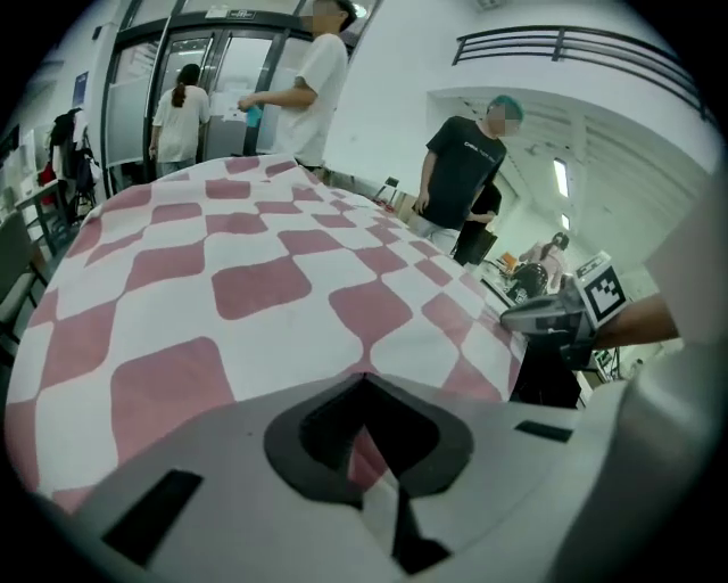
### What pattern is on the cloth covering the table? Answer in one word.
Checkered

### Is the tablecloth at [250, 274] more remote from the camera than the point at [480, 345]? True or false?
false

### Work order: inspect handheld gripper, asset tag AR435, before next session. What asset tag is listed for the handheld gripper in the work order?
Asset tag AR435

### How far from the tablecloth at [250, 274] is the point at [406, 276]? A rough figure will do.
roughly 200 millimeters

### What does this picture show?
A fisheye view from a gripper camera shows a cloth-covered table in a bright indoor room, with several people standing around and a second gripper held at the right.

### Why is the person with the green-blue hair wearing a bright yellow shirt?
That person's shirt is dark, not bright yellow.

